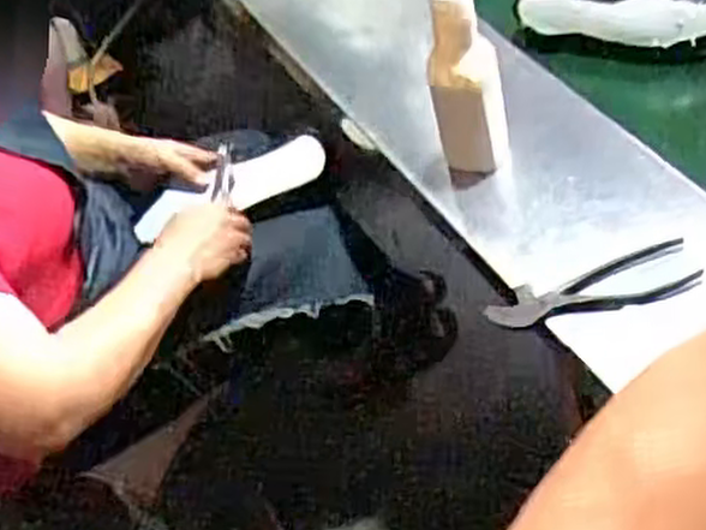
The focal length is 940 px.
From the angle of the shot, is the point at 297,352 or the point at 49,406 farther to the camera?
the point at 297,352

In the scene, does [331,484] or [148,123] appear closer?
[331,484]

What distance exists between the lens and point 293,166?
123.1cm

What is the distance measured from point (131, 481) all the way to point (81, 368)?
33.4cm

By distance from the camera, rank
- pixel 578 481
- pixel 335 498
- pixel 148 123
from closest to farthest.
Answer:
pixel 578 481 → pixel 335 498 → pixel 148 123

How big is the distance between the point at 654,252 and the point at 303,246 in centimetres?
51.2

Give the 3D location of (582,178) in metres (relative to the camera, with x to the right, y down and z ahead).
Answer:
(0.241, -0.092, 0.967)

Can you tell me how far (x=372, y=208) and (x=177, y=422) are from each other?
1.242ft

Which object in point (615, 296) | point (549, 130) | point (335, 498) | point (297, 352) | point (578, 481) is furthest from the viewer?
point (335, 498)

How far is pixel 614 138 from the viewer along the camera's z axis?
101.9 centimetres

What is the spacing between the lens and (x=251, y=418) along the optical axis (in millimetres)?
1275

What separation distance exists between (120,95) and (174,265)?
1348 millimetres

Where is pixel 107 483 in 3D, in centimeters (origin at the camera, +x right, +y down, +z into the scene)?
(-29.9, 27.3, 123.2)

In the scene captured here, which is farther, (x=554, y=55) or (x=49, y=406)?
(x=554, y=55)

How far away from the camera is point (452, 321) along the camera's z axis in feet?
4.300

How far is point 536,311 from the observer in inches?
32.81

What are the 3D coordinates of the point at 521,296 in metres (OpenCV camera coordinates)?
(0.154, 0.028, 0.846)

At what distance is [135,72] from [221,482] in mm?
1267

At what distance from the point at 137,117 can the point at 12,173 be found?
1435 mm

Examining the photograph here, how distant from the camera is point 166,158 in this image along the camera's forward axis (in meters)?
1.246

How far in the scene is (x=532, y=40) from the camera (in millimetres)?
1154

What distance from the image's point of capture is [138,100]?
237.1 centimetres

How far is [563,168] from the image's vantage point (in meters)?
0.979
